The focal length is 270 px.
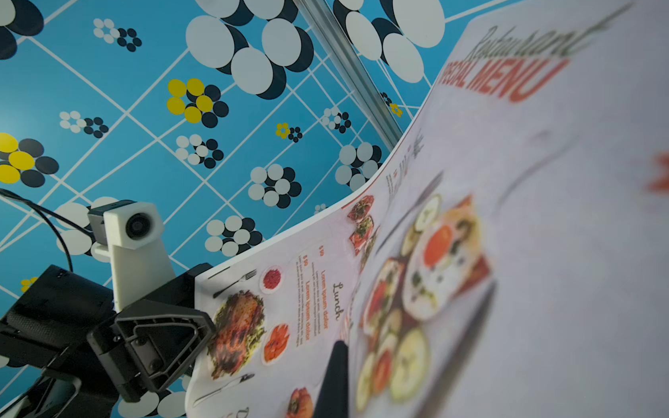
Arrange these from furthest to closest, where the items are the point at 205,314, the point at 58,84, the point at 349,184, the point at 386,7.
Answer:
1. the point at 349,184
2. the point at 58,84
3. the point at 386,7
4. the point at 205,314

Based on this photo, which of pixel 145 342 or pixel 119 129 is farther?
pixel 119 129

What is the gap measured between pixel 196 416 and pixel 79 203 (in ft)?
1.568

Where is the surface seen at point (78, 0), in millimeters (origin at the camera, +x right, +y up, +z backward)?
(-377, 287, -395)

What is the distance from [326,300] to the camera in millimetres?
171

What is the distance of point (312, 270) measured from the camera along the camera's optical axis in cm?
19.1

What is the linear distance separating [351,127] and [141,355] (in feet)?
1.770

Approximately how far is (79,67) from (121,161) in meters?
0.141

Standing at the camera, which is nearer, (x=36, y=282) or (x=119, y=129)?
(x=36, y=282)

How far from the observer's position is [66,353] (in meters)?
0.251

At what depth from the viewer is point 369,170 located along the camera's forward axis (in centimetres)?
68.9

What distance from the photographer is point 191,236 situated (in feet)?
1.868

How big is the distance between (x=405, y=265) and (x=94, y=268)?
654 millimetres

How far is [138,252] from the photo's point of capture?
24.2cm

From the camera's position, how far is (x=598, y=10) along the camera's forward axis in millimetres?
58

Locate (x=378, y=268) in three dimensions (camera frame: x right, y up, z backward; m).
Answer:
(0.016, -0.019, -0.092)

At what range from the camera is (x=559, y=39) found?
2.49 inches

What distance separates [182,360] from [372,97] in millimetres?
553

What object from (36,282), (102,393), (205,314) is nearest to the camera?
(205,314)

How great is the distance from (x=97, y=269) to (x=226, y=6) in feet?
1.688

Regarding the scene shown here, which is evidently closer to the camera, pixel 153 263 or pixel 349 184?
pixel 153 263

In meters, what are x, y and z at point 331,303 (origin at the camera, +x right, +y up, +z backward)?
(-0.001, -0.054, -0.167)

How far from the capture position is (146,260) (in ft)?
0.807
